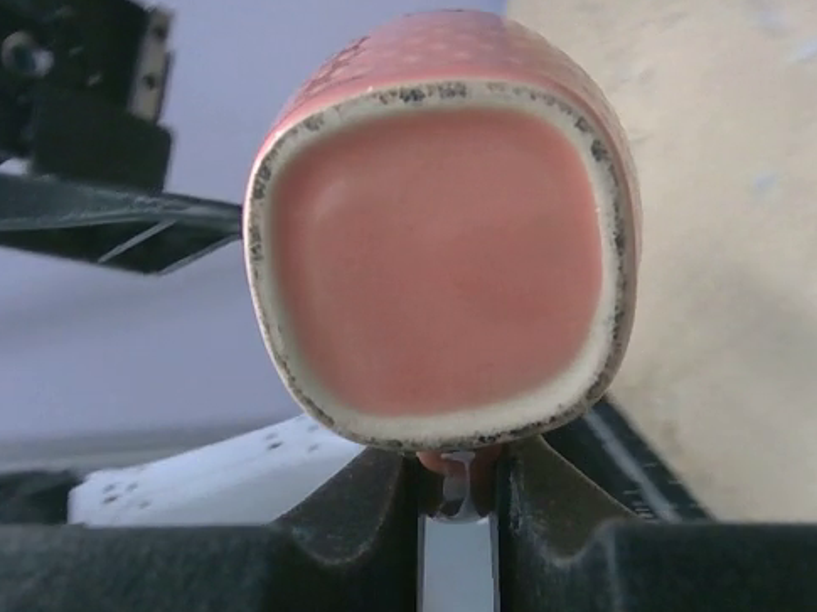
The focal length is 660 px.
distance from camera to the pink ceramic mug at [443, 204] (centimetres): 8
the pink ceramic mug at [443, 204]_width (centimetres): 5
